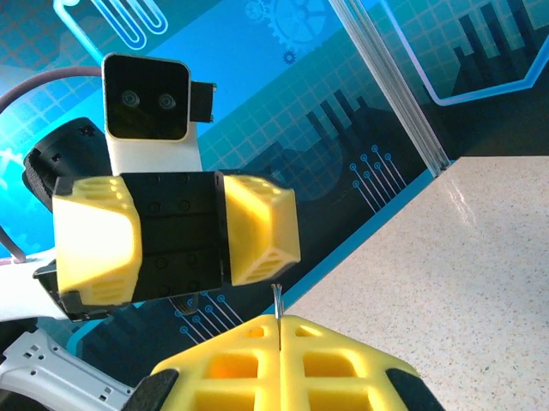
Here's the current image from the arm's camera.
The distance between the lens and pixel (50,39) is 62.3 cm.
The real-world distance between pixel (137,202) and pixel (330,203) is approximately 68.4 cm.
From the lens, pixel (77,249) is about 10.9 cm away.
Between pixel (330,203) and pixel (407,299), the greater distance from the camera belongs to pixel (330,203).
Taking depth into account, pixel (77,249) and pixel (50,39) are 70.9 cm apart.
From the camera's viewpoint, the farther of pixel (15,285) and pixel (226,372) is pixel (15,285).
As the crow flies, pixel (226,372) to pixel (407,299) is 53.3 cm.
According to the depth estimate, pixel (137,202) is 17.5 cm from the camera.
